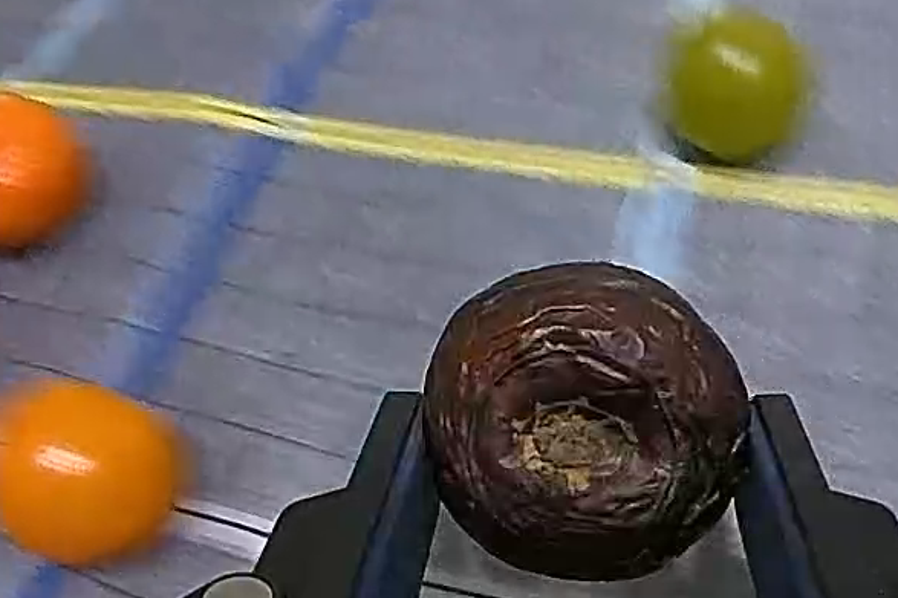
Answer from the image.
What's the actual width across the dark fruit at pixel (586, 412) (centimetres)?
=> 4
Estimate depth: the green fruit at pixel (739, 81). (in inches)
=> 8
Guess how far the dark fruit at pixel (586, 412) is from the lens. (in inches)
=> 4
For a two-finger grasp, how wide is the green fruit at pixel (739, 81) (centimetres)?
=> 3
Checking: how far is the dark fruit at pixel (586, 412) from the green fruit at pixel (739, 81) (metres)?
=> 0.12
